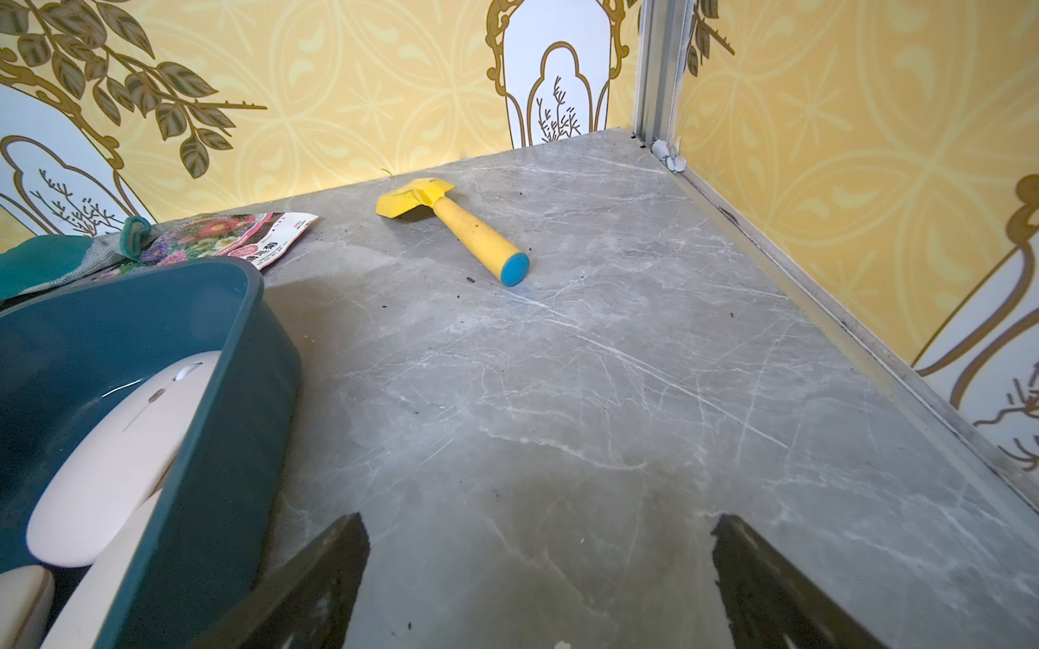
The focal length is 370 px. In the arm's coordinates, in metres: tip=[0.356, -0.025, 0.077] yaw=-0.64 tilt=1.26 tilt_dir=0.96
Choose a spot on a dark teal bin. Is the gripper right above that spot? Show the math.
Dark teal bin: pixel (171, 587)
Going straight down, the gripper lands at: (545, 597)
Offset right in the picture ~ -0.112 m
Offset up in the picture ~ -0.006 m (measured in the arm's xy plane; from this camera angle, the point appears above the landing spot)
Picture right, in the arm's axes = (cos(yaw), sin(yaw)) = (cos(-0.64), sin(-0.64)) = (0.802, -0.597)
Picture up, in the arm's axes = (-sin(yaw), cos(yaw)) = (0.597, 0.802)
Move = offset right * picture right + offset up * picture up = -0.112 * (0.802, -0.597) + (-0.006) * (0.597, 0.802) = (-0.093, 0.062) m
Goal = tip + move = (0.356, -0.025) + (-0.093, 0.062) = (0.263, 0.037) m
Distance to move = sqrt((-0.093)**2 + 0.062**2) = 0.112 m
Lined up (within 0.02 m)? 0.112 >= 0.02, so no
